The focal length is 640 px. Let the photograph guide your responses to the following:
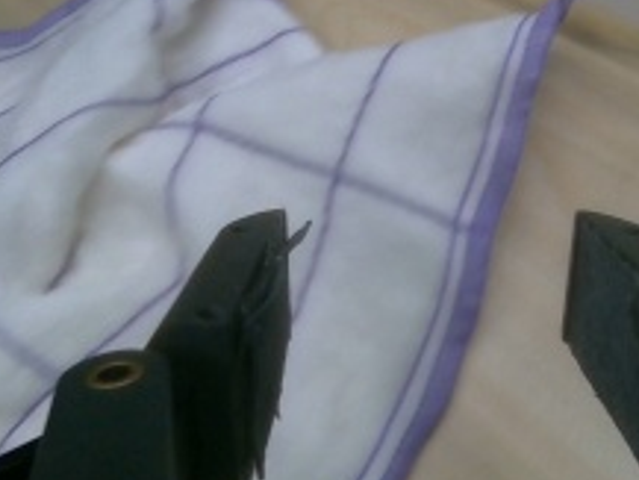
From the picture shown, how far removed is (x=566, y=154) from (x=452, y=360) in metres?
0.073

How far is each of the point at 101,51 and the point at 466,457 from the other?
0.183 meters

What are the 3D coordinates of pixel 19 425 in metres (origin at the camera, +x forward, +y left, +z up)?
(0.176, 0.078, -0.049)

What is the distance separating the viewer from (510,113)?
184 mm

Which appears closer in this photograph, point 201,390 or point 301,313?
point 201,390

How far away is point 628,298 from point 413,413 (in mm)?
88

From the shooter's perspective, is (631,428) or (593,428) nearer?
(631,428)

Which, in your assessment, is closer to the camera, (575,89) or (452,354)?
(452,354)

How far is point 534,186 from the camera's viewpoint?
0.602ft

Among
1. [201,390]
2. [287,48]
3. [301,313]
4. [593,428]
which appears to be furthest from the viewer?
[287,48]

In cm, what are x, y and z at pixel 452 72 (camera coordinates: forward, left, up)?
(19.4, -4.1, 5.2)

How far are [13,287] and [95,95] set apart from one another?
0.235 feet

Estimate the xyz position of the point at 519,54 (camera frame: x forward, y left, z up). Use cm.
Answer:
(18.7, -6.1, 5.6)

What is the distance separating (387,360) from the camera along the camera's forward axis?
167 millimetres

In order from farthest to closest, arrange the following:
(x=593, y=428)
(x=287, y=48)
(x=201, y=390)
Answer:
(x=287, y=48) > (x=593, y=428) > (x=201, y=390)

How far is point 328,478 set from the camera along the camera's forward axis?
0.156m

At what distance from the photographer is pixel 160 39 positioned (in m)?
0.230

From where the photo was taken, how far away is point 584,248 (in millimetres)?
95

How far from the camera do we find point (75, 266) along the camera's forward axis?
19.6 cm

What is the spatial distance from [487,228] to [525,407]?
50 millimetres

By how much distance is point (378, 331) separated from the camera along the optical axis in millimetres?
171

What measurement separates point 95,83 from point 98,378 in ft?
0.596

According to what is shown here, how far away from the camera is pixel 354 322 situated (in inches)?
6.82
